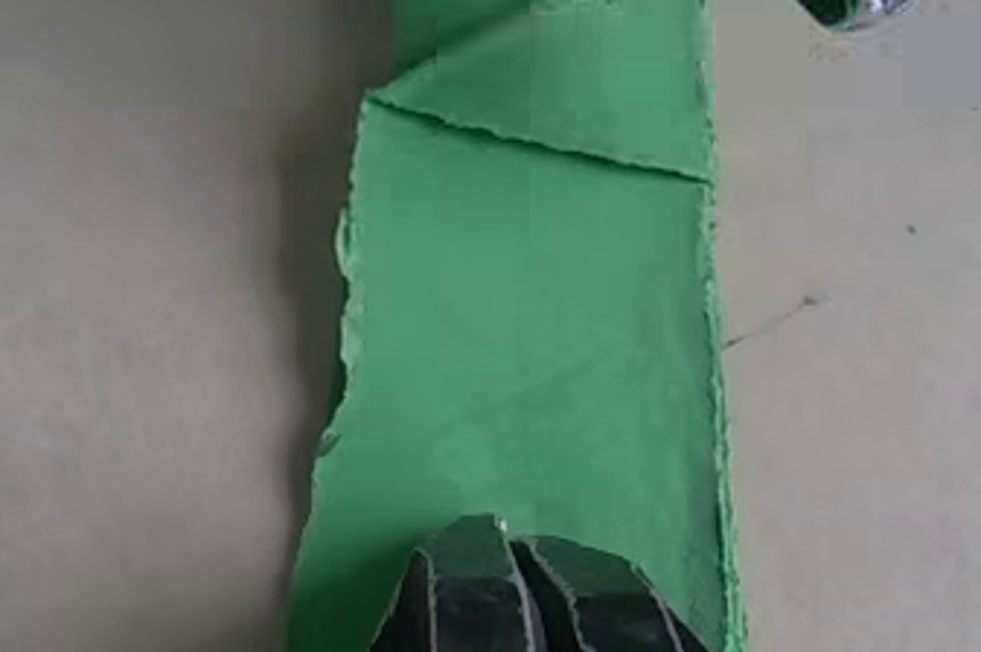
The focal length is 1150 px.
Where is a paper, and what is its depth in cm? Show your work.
Position in the image: (531, 339)
Edges: (347, 297), (718, 327)
Span in the image = sqrt((718 - 347)^2 + (327 - 297)^2) = 372 px
Real span: about 3.9 cm
Depth = focal length * real span / span in the image = 1150 * 3.9 / 372 = 12.1 cm
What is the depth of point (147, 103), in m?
0.123
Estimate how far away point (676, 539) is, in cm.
10.9
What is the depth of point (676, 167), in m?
0.125
